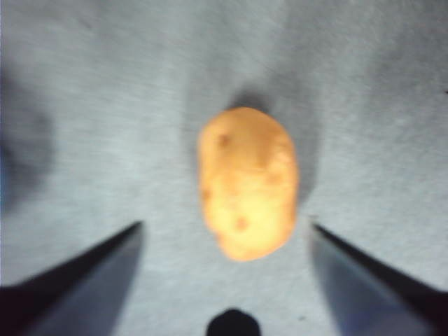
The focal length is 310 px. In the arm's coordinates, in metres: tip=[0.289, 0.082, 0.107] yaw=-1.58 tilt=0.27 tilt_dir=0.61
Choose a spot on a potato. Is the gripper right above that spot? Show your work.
Potato: pixel (248, 183)
Spot straight below the gripper: (239, 204)
Error right in the picture ~ 0.004 m
Error up in the picture ~ 0.012 m
Picture right, in the arm's axes = (cos(yaw), sin(yaw)) = (cos(-1.58), sin(-1.58)) = (-0.009, -1.000)
Picture up, in the arm's axes = (-sin(yaw), cos(yaw)) = (1.000, -0.009)
Move = error right * picture right + error up * picture up = 0.004 * (-0.009, -1.000) + 0.012 * (1.000, -0.009) = (0.012, -0.004) m
Goal = tip + move = (0.289, 0.082) + (0.012, -0.004) = (0.301, 0.078) m
Distance to move = sqrt(0.012**2 + (-0.004)**2) = 0.013 m
Lined up (within 0.02 m)? 0.013 < 0.02, so yes
